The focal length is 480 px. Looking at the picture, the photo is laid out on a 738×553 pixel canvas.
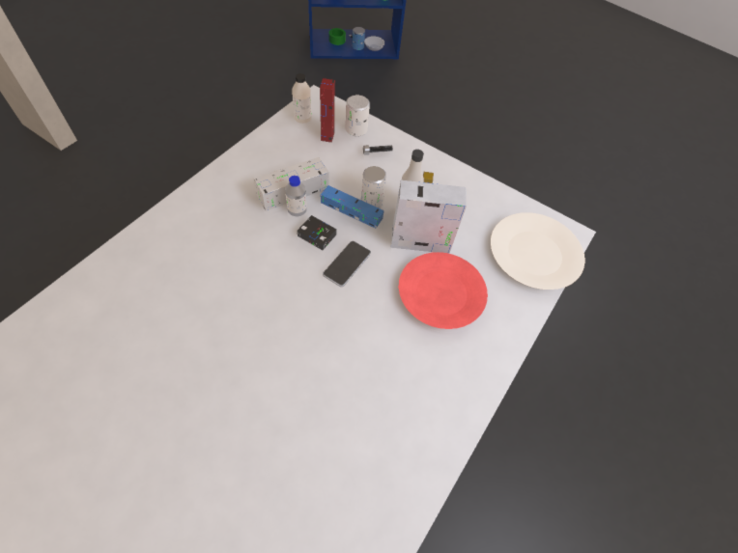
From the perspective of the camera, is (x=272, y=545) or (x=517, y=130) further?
(x=517, y=130)

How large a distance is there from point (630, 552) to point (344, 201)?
1465 millimetres

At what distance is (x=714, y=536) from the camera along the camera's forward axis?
5.276 feet

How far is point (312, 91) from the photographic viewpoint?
1690mm

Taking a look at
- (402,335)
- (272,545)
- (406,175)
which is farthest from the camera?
(406,175)

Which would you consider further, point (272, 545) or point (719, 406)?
point (719, 406)

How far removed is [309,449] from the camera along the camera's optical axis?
1038 millimetres

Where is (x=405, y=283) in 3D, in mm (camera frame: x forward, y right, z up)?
(1263, 96, -17)

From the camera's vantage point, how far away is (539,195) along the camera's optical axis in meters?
2.404

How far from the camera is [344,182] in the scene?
4.804 feet

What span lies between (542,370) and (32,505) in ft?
5.409

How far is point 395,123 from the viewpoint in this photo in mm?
2625

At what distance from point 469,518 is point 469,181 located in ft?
3.621

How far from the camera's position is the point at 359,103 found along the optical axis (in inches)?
59.06

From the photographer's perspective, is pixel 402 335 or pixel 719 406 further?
pixel 719 406

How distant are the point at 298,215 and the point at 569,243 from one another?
783 mm

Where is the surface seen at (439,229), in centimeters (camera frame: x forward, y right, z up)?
(125.7, 18.6, 12.5)

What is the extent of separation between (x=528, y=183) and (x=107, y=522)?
2.221m

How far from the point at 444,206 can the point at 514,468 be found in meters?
1.039

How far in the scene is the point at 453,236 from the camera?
1.279 m

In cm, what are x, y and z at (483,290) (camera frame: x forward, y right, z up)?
(126.2, 30.2, -3.7)

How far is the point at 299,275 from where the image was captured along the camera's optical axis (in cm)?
127.4

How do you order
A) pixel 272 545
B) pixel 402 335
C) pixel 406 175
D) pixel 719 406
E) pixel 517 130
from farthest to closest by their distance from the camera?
1. pixel 517 130
2. pixel 719 406
3. pixel 406 175
4. pixel 402 335
5. pixel 272 545
